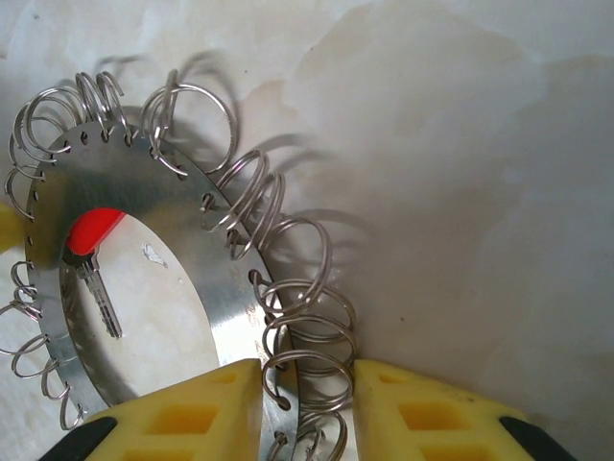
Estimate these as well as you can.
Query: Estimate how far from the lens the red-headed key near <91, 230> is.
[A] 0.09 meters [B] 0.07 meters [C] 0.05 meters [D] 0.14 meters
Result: D
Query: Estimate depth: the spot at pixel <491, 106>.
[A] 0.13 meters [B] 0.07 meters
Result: B
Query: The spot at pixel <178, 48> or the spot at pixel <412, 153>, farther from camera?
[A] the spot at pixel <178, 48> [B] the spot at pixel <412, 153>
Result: A
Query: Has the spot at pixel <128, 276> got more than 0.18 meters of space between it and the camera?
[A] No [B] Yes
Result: A
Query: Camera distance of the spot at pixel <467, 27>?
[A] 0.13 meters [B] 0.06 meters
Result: B
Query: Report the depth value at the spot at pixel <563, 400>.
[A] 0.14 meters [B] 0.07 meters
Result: B
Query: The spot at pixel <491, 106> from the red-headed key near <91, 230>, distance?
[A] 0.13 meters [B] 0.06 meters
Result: A
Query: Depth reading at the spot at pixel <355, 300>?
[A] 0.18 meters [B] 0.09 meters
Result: B
